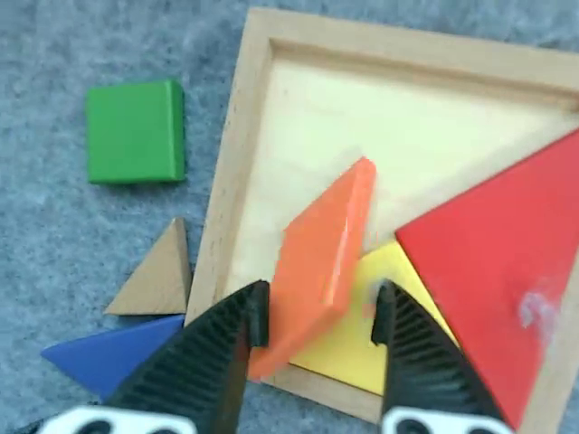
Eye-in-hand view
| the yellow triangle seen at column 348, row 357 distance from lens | 128mm |
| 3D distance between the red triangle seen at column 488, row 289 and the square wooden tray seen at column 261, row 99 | 92mm |
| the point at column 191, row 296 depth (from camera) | 141mm |
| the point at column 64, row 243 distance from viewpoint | 162mm |
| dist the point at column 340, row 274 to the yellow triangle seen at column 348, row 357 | 39mm |
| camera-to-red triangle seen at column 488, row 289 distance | 118mm |
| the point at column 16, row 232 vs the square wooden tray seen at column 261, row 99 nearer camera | the square wooden tray seen at column 261, row 99 |
